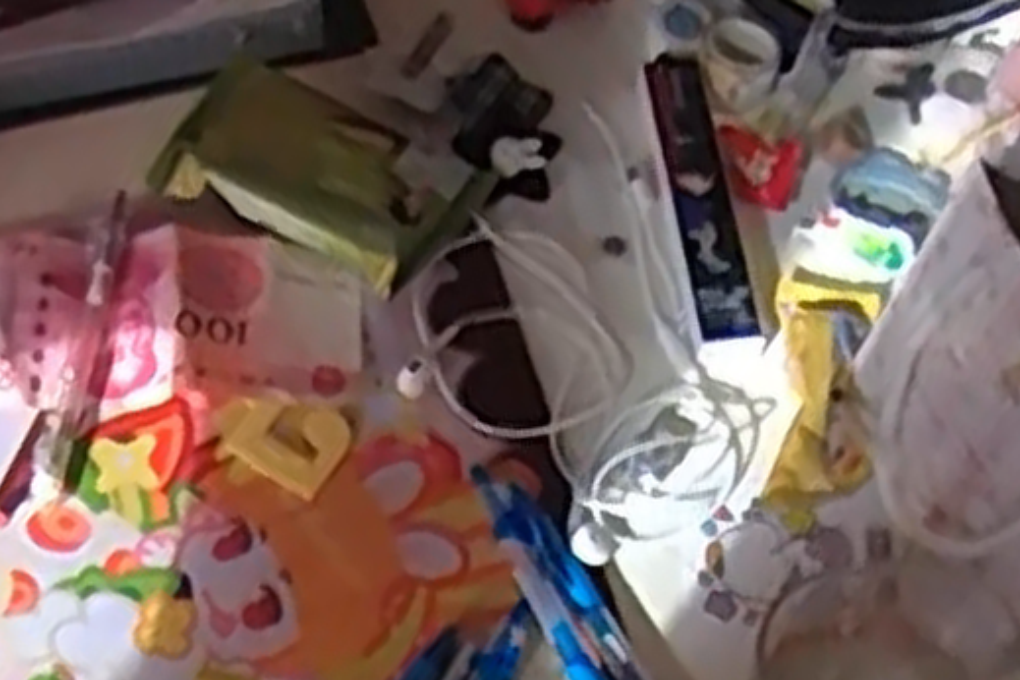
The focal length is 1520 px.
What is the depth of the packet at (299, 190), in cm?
61.8
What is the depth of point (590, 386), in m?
0.588
